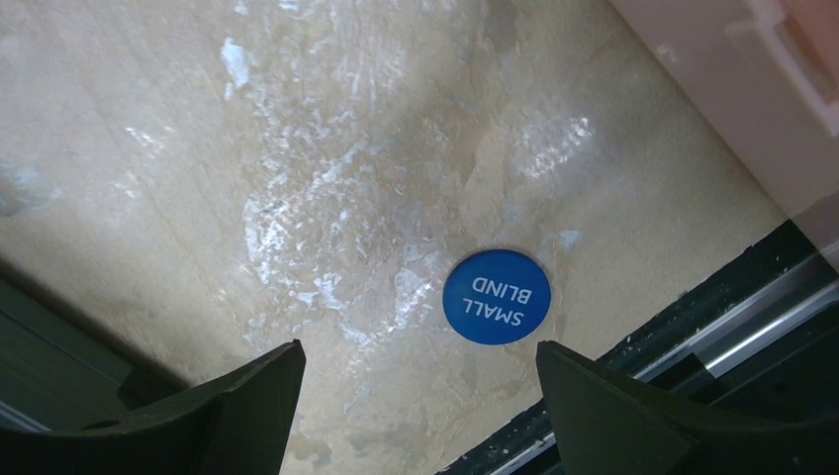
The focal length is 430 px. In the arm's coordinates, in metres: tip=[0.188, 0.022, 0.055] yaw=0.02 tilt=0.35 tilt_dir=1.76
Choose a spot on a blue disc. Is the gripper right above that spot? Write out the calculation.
Blue disc: pixel (496, 296)
Spot straight below the gripper: (427, 278)
Error right in the picture: about 0.031 m
Error up in the picture: about -0.007 m
Picture right, in the arm's axes = (cos(yaw), sin(yaw)) = (cos(0.02), sin(0.02)) = (1.000, 0.020)
Picture up, in the arm's axes = (-sin(yaw), cos(yaw)) = (-0.020, 1.000)
Move = error right * picture right + error up * picture up = 0.031 * (1.000, 0.020) + (-0.007) * (-0.020, 1.000) = (0.031, -0.006) m
Target = tip + move = (0.188, 0.022) + (0.031, -0.006) = (0.219, 0.016) m
Length of the move = sqrt(0.031^2 + (-0.006)^2) = 0.032 m
Lined up (within 0.02 m)? 0.032 >= 0.02, so no
